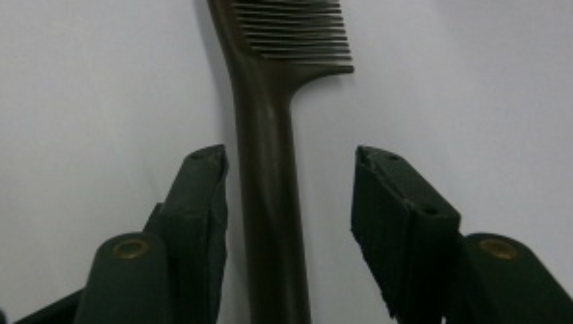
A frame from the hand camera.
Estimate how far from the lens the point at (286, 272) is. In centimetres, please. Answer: I'd say 11.2 centimetres.
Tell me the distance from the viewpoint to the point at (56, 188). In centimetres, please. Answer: That's 13.0 centimetres.
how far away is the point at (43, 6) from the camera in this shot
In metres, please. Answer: Close to 0.136 metres.
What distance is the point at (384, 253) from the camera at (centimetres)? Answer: It's about 8.6 centimetres away.
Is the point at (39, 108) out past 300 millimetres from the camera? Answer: no
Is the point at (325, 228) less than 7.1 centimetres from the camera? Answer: no
